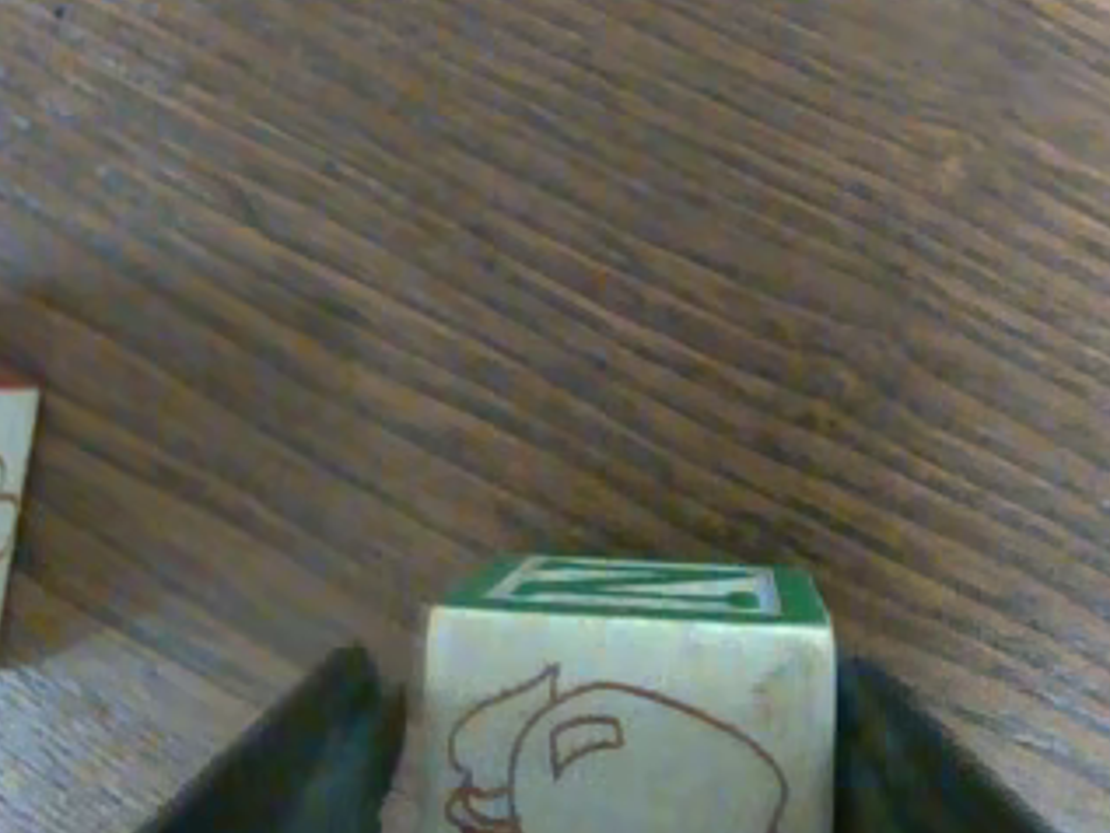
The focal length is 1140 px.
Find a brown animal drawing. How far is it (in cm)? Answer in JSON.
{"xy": [562, 754], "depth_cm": 8.0}
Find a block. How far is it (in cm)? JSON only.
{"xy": [625, 677], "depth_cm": 8.0}
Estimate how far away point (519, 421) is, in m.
0.114
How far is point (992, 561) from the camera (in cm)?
10.8
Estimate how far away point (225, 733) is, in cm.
11.4
